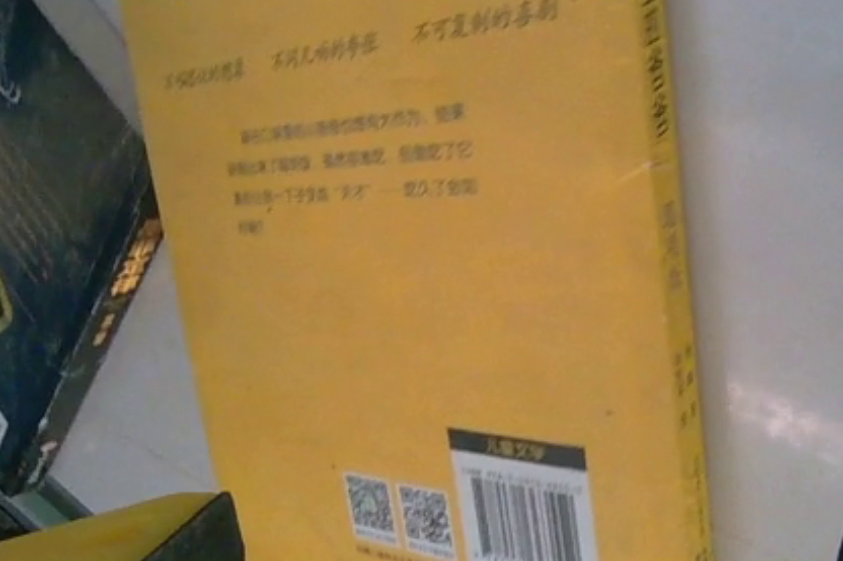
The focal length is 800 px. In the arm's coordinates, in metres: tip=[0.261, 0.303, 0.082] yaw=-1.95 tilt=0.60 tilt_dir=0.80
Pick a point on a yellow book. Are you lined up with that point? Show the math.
Yellow book: pixel (414, 229)
Spot straight below the gripper: (726, 360)
Offset right in the picture ≈ -0.061 m
Offset up in the picture ≈ 0.020 m
Picture right, in the arm's axes = (cos(yaw), sin(yaw)) = (cos(-1.95), sin(-1.95)) = (-0.370, -0.929)
Picture up, in the arm's axes = (-sin(yaw), cos(yaw)) = (0.929, -0.370)
Move = offset right × picture right + offset up × picture up = -0.061 × (-0.370, -0.929) + 0.020 × (0.929, -0.370) = (0.041, 0.049) m
Target = tip + move = (0.261, 0.303) + (0.041, 0.049) = (0.302, 0.352) m
Length of the move = √(0.041² + 0.049²) = 0.064 m
Lined up (within 0.02 m)? 0.064 ≥ 0.02, so no
